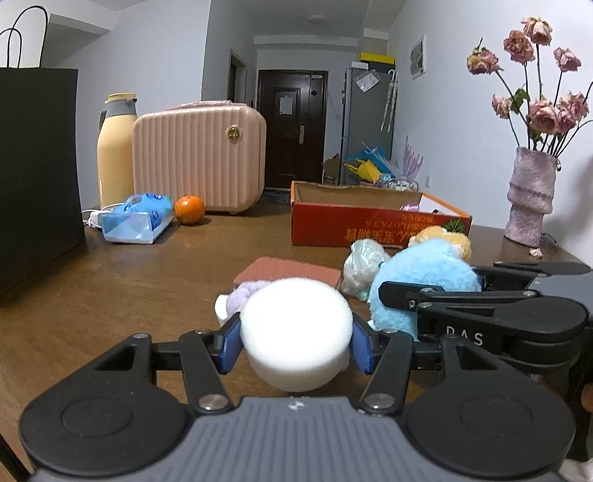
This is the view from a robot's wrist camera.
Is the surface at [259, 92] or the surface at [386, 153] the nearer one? the surface at [386, 153]
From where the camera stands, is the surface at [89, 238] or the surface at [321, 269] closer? the surface at [321, 269]
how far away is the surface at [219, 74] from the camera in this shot about 2.82 m
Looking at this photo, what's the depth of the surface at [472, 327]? about 0.10 m
